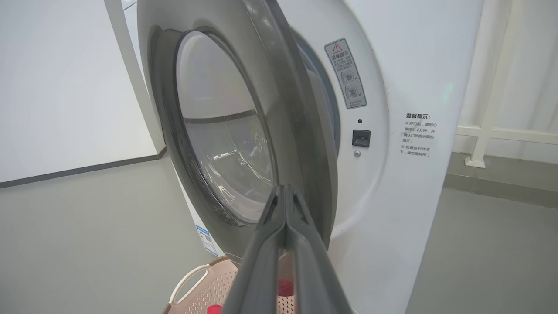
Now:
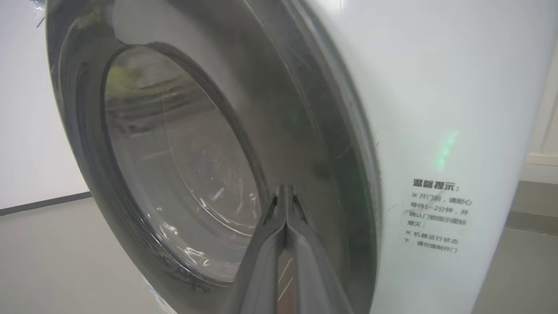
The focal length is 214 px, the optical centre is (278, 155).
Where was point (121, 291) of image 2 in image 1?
[175, 226]
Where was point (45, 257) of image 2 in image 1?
[106, 203]
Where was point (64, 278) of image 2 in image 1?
[125, 217]
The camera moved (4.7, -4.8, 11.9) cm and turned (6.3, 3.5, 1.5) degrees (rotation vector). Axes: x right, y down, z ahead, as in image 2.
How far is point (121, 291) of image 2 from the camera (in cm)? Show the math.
Same point in image 1: (175, 226)
Lens distortion: too large to triangulate
Depth by eye ≈ 62.7 cm
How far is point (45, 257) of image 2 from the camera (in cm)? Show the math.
Same point in image 1: (106, 203)
Lens distortion: too large to triangulate
Depth by eye ≈ 77.3 cm
